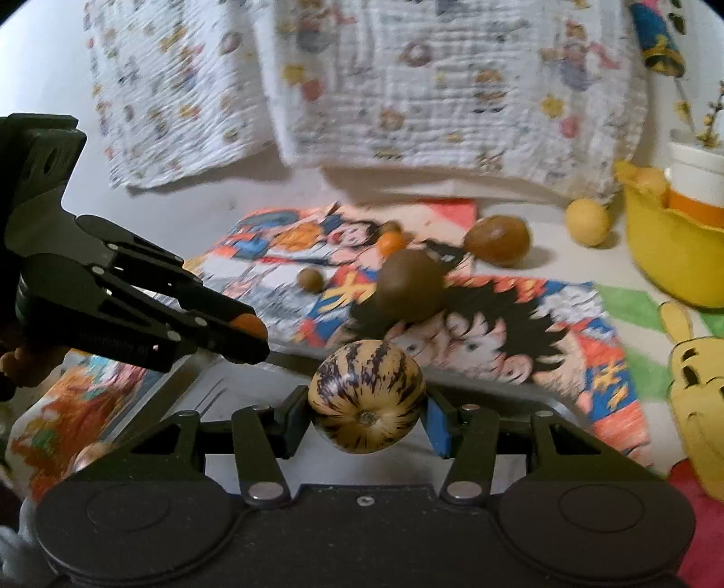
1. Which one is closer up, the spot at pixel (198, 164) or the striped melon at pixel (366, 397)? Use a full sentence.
Comparing the spot at pixel (198, 164) with the striped melon at pixel (366, 397), the nearer to the camera is the striped melon at pixel (366, 397).
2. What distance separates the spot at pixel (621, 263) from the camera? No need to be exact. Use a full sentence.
From the viewpoint of this photo, the spot at pixel (621, 263) is 12in away.
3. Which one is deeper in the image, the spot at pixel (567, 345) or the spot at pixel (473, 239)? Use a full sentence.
From the camera's viewpoint, the farther of the spot at pixel (473, 239) and the spot at pixel (567, 345) is the spot at pixel (473, 239).
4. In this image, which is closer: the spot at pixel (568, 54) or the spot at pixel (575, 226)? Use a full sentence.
Measured from the camera, the closer of the spot at pixel (568, 54) and the spot at pixel (575, 226) is the spot at pixel (568, 54).
